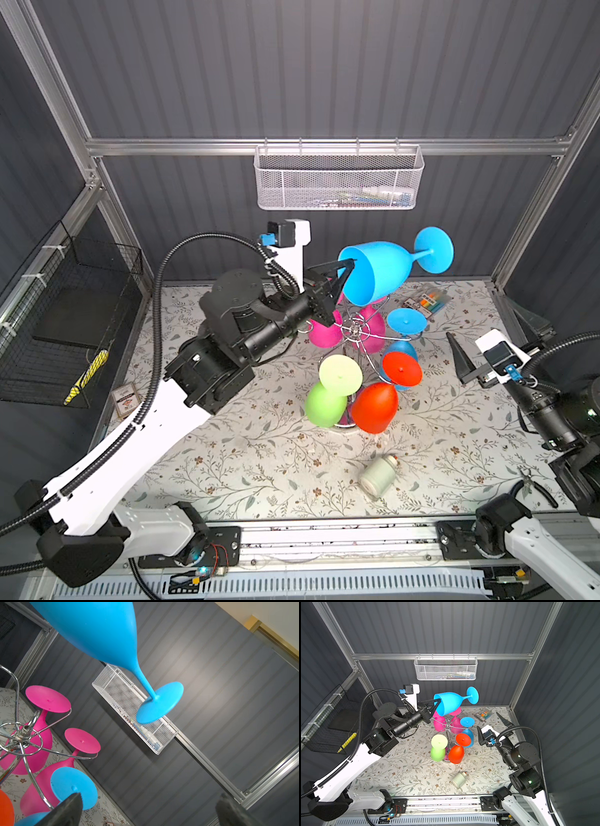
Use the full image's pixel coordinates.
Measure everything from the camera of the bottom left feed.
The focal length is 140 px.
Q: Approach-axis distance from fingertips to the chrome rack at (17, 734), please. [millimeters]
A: Close to 109 mm.
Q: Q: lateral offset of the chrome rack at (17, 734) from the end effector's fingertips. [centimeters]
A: Close to 18.6 cm to the left.
